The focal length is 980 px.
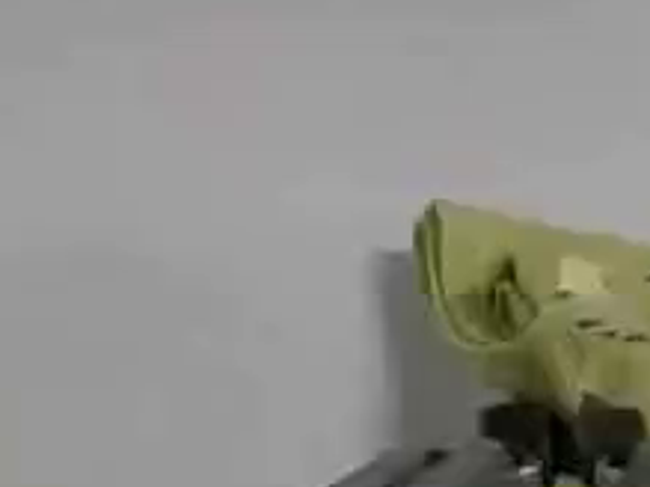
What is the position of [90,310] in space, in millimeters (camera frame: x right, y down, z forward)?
(-52, 15, 239)

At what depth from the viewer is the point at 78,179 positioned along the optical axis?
11.12 inches

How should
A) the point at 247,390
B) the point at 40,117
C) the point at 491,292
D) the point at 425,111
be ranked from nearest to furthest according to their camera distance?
the point at 247,390
the point at 491,292
the point at 40,117
the point at 425,111

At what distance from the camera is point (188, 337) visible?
0.237 meters

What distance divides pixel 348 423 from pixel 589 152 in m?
0.170

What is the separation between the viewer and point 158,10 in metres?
0.381

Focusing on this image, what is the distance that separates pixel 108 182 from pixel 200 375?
8.0cm

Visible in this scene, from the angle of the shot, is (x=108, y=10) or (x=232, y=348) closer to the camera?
(x=232, y=348)

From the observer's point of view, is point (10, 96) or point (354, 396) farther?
point (10, 96)

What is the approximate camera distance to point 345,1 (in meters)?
0.423

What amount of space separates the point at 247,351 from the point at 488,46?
0.224m

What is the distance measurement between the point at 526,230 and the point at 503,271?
0.018m

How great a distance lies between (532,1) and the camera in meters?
0.465

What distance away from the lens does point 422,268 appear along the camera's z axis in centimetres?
26.7

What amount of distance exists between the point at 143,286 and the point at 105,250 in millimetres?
17

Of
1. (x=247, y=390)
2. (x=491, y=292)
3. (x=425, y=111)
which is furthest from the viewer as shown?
(x=425, y=111)

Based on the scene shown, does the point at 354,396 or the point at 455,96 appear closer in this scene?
the point at 354,396

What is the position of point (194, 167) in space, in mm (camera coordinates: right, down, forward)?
(-37, -22, 296)

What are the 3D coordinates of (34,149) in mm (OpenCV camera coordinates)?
(-79, -27, 290)

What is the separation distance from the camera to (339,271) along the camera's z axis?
0.265 metres

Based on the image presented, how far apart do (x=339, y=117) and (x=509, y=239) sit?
0.290ft

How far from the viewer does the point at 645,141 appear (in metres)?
0.360

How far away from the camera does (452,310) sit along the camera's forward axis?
0.253m
